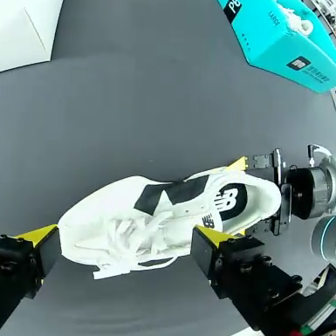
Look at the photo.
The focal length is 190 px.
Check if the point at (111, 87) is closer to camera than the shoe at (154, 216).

no

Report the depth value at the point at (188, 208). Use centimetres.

Roughly 20 cm.

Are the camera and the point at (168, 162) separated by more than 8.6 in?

yes

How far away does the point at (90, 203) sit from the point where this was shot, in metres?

Roughly 0.21 m from the viewpoint.

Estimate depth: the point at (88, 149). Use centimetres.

Around 25 cm.

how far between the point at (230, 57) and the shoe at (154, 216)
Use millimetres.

Roughly 350 mm.

